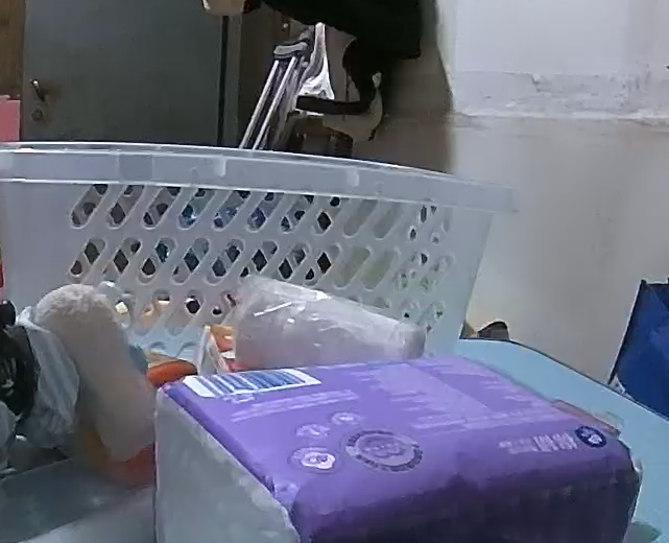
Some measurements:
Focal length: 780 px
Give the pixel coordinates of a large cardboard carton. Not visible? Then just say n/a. n/a
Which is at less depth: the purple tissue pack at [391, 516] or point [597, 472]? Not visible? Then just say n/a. The purple tissue pack at [391, 516] is the nearer one.
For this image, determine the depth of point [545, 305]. Roughly 1.263 meters from the viewpoint.
